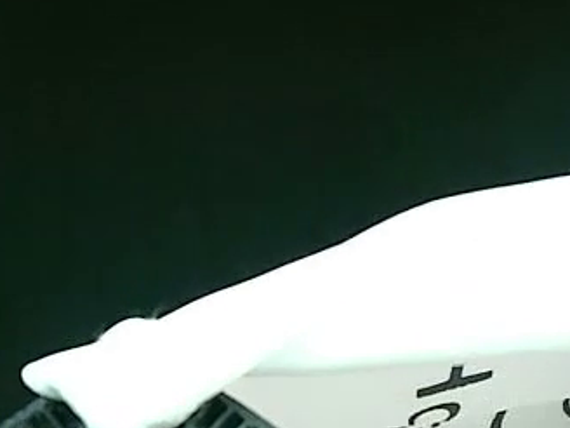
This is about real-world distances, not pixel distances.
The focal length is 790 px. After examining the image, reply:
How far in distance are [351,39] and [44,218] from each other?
0.405ft

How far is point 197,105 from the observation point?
0.906 ft

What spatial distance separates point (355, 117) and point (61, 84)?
0.340 feet

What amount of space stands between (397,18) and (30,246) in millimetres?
149

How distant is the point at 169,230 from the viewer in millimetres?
268

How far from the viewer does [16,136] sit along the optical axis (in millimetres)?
273

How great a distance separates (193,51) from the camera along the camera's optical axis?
28.0 centimetres

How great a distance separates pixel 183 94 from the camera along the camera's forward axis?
27.7 centimetres

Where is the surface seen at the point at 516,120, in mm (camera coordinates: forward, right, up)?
(277, 77, 31)

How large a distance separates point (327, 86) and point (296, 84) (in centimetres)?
1.1

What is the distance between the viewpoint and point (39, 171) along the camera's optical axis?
0.887 feet

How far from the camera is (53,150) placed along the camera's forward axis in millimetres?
272

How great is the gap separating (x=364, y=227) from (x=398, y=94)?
4.7 cm

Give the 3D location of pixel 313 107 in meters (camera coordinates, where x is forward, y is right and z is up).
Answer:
(0.277, 0.010, 0.037)

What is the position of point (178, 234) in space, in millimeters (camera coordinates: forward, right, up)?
(268, -36, -7)

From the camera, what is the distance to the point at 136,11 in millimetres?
282

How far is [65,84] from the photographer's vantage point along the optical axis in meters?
0.276

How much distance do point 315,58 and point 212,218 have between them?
0.066 meters
